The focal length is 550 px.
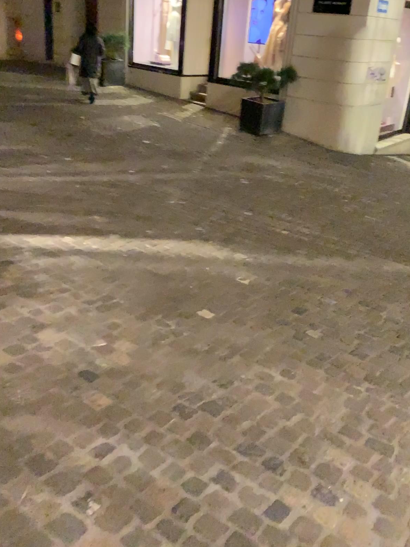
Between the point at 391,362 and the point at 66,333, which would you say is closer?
the point at 66,333

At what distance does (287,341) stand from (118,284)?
109cm

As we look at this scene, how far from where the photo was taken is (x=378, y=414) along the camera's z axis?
246 centimetres

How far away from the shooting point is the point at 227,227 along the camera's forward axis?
15.9 feet

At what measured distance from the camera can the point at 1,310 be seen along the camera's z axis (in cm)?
286

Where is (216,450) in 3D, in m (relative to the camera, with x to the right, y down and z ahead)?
(0.04, 0.65, 2.06)

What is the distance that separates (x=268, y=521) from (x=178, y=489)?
0.31 metres

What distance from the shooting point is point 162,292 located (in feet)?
11.1

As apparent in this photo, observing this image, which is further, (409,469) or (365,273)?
(365,273)

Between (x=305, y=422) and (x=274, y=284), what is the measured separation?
1567 mm

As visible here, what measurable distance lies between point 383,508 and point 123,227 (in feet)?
9.95

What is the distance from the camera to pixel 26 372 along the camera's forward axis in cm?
236

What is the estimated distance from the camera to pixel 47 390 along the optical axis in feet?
7.42

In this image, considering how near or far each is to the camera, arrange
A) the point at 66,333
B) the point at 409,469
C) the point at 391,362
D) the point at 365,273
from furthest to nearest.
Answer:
the point at 365,273 → the point at 391,362 → the point at 66,333 → the point at 409,469

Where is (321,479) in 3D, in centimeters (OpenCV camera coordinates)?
(41, 73, 200)

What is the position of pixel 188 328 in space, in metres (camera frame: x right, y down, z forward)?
(-0.09, 0.29, 2.98)

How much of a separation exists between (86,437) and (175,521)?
0.48 m

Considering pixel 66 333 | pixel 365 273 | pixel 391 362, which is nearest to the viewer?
pixel 66 333

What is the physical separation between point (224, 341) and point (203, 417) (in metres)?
0.70

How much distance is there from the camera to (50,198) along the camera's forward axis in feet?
15.7

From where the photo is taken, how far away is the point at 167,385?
2.43 metres

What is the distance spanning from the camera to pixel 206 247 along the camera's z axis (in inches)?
167
